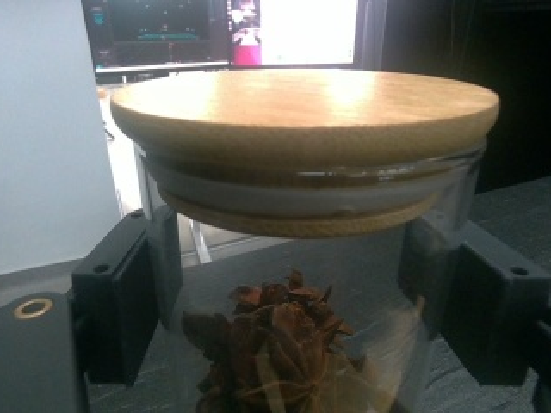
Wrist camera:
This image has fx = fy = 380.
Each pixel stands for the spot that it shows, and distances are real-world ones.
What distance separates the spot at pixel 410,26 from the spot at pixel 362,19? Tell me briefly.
Looks like 55 centimetres.

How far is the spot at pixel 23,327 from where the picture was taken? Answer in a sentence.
I'd estimate 6 centimetres.

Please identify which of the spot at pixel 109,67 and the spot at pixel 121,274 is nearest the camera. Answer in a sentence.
It looks like the spot at pixel 121,274 is nearer.

